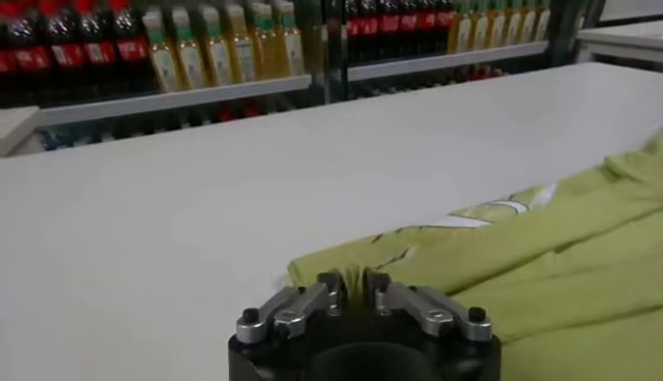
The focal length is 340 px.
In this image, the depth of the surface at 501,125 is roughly 49.9 centimeters.
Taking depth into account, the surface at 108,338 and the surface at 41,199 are 24.3 centimeters apart.
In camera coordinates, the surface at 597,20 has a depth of 220.4 centimeters.
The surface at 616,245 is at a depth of 27.7 centimeters.
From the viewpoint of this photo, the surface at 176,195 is 36.6 centimeters away.
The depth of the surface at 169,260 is 28.1 centimeters.
